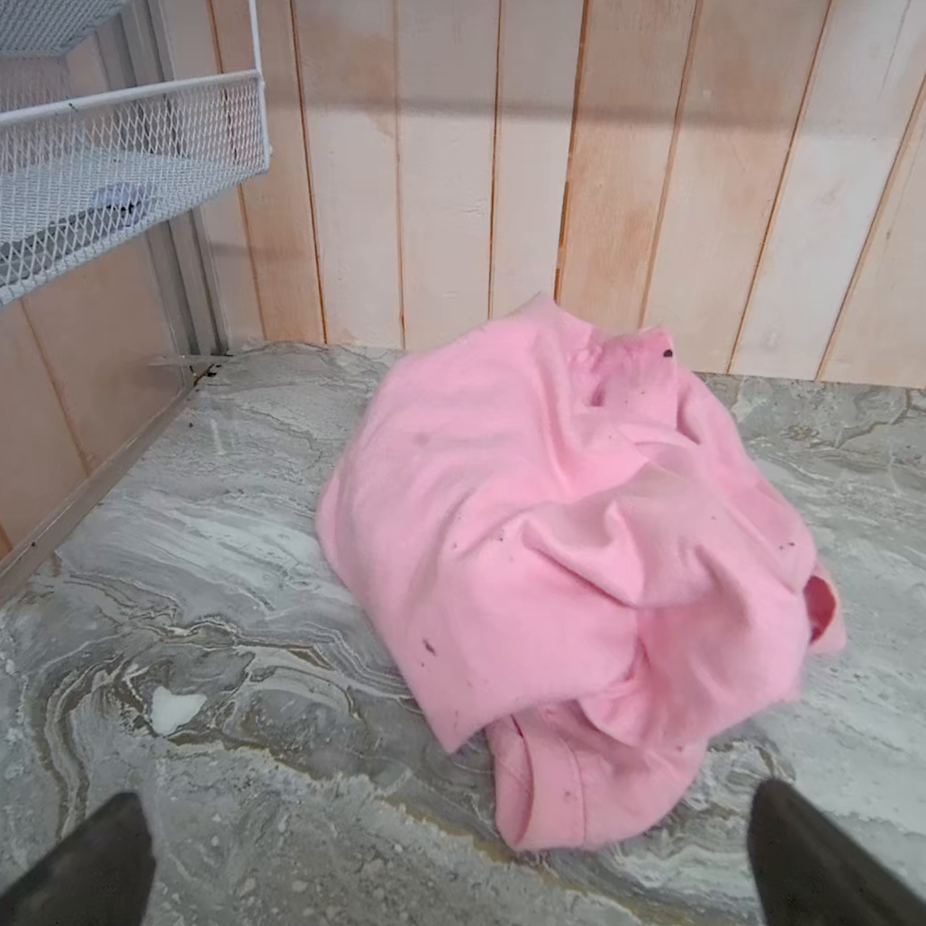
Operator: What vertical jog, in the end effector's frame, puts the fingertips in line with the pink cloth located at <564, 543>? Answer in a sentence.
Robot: It's 24 mm down.
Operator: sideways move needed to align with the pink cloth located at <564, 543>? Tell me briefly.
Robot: Probably 41 mm right.
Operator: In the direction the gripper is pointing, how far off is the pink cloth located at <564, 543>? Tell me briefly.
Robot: 110 mm forward.
